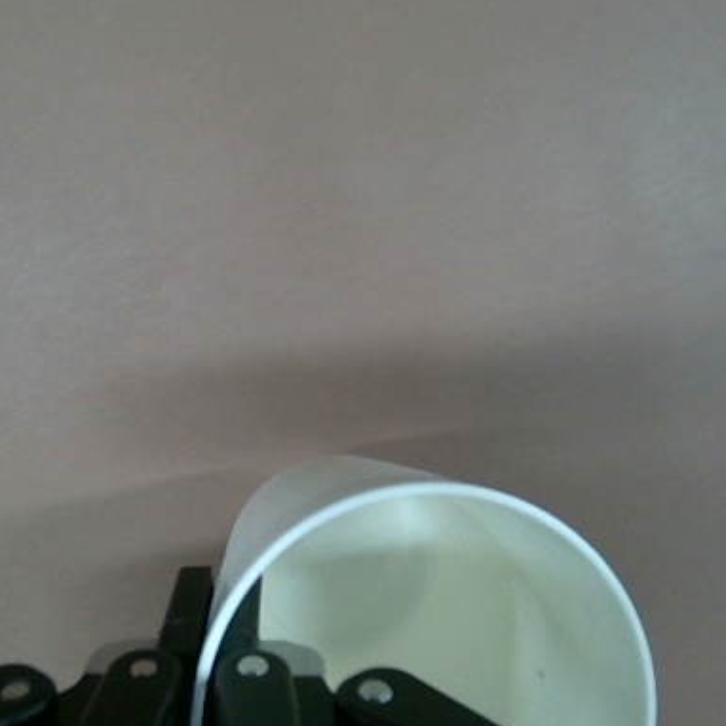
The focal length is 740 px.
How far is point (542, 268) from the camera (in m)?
0.237
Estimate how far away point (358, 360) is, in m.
0.234
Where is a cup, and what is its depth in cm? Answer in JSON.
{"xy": [390, 565], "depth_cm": 20.3}
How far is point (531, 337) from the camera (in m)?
0.237
